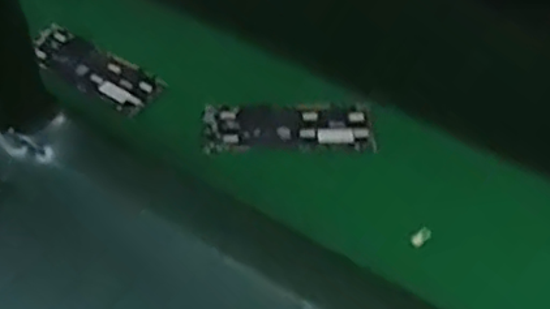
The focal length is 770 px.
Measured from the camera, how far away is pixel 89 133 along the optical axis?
0.55 m

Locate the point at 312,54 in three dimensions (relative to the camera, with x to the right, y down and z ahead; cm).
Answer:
(6.2, -16.9, 129.1)

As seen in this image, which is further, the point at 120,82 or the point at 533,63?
the point at 533,63

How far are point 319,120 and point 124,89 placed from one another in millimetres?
152

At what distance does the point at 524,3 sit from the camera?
1261 mm

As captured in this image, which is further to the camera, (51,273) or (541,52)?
(541,52)

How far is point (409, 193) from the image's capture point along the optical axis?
0.52m

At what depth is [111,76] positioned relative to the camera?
1.924 feet

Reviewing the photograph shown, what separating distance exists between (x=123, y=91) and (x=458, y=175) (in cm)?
25.3

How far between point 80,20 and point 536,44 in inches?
30.19

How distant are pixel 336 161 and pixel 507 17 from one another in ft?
2.76

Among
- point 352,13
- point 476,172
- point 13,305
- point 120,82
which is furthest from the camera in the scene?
point 352,13

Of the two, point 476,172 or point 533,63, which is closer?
point 476,172

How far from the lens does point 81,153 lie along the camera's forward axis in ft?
1.77

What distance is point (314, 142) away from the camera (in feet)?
1.80

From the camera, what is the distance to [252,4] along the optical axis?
1.20 metres

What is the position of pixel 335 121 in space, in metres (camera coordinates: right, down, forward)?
(0.044, -0.024, 0.555)

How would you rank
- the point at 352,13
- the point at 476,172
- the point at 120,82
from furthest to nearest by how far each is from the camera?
the point at 352,13 > the point at 120,82 > the point at 476,172

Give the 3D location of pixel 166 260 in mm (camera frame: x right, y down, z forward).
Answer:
(-70, 67, 487)

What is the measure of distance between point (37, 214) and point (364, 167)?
0.734 feet

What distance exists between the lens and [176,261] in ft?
1.59

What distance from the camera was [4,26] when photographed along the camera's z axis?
0.74 meters

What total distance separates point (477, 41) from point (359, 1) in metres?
0.21
